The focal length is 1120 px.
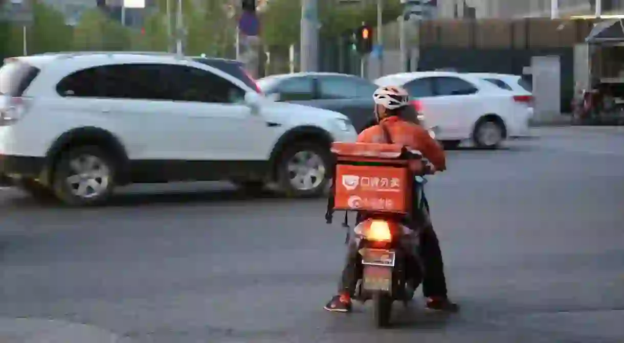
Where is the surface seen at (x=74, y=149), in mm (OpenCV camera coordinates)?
(-2736, -253, 12930)

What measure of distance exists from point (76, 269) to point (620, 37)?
33091 millimetres

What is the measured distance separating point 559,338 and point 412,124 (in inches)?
64.7

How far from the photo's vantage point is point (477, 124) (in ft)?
75.3

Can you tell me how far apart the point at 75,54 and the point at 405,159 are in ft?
23.7

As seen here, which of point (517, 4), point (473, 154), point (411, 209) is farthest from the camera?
point (517, 4)

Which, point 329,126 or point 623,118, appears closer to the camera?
point 329,126

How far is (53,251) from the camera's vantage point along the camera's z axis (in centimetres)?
1014

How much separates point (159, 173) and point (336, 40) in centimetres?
3925

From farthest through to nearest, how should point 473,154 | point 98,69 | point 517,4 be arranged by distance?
1. point 517,4
2. point 473,154
3. point 98,69

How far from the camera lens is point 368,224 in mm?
7027

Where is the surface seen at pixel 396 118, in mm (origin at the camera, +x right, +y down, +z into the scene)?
(547, -346, 7301)

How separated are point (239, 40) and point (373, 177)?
38.7 meters

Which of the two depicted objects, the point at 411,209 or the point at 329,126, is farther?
the point at 329,126

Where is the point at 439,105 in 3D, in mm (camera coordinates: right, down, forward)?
(2552, -1319, 22453)

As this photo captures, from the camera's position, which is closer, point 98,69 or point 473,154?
point 98,69

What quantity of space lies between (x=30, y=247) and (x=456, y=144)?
48.0ft

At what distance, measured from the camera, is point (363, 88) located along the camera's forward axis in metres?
20.8

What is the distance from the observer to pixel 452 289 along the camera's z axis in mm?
8523

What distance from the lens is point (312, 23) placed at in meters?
25.2

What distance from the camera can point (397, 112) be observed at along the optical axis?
730 centimetres

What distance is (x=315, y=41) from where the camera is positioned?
83.5 ft

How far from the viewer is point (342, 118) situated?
14359mm
